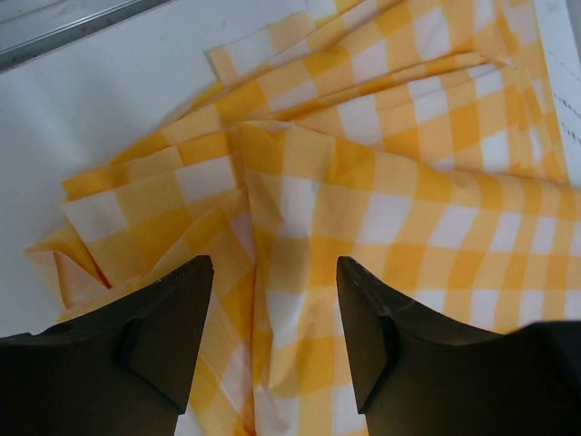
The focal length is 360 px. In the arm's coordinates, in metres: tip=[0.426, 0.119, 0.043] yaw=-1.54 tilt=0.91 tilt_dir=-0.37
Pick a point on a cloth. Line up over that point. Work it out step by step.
Cloth: at (381, 182)
Going straight down, the gripper lands at: (272, 258)
Gap right in the image ≈ 0.056 m
Gap up in the image ≈ 0.033 m
Image right, in the arm's axes = (cos(yaw), sin(yaw)) = (cos(-1.54), sin(-1.54)) = (0.031, -1.000)
Image up, in the arm's axes = (-sin(yaw), cos(yaw)) = (1.000, 0.031)
Move = gap right · image right + gap up · image up = 0.056 · (0.031, -1.000) + 0.033 · (1.000, 0.031) = (0.035, -0.055) m
New position = tip + move = (0.426, 0.119) + (0.035, -0.055) = (0.461, 0.064) m
Distance to move = √(0.035² + (-0.055)²) = 0.065 m
Lined up already (within 0.02 m)? 0.065 ≥ 0.02, so no
